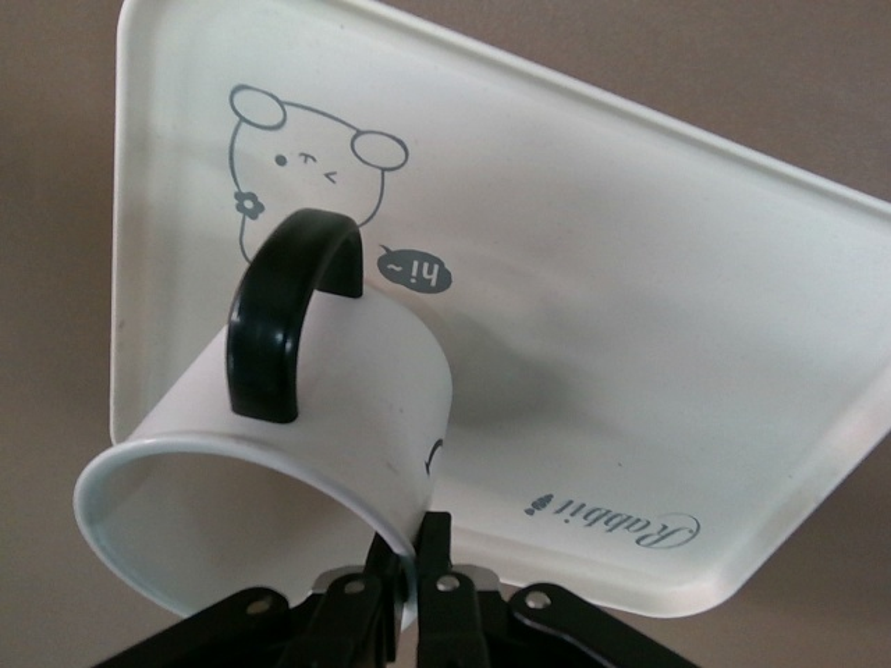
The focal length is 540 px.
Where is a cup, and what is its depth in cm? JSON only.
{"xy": [242, 486], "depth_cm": 19.2}
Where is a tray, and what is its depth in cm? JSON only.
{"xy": [655, 302], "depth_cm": 20.3}
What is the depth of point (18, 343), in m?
0.223
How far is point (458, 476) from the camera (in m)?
0.249
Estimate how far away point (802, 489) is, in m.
0.244
